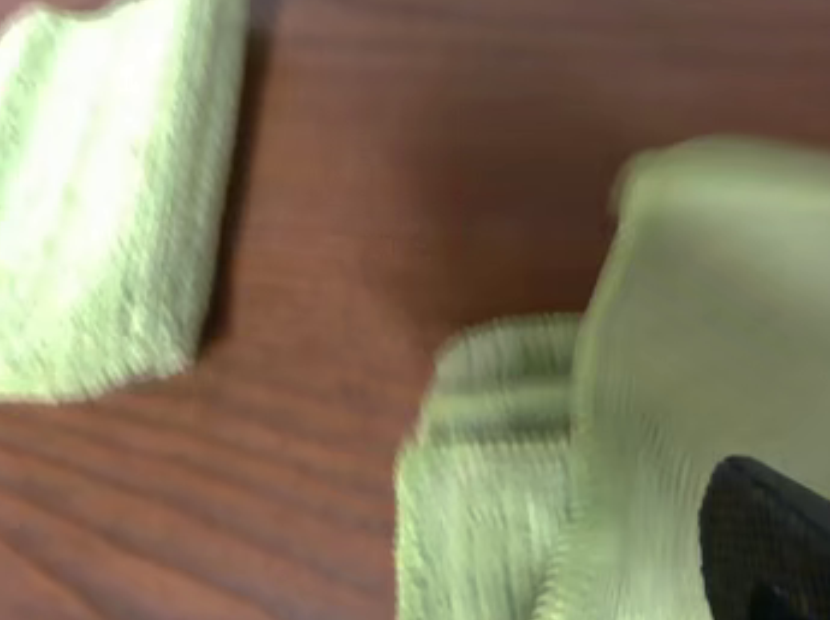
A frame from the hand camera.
How far is it, along the gripper's heading, from the fingertips to the cloth at 30,275? Tell me briefly.

167 millimeters more.

Where does the cloth at 30,275 sit laterally compared with the fingertips? Tell me briefly.

Estimate: 102 millimeters left.

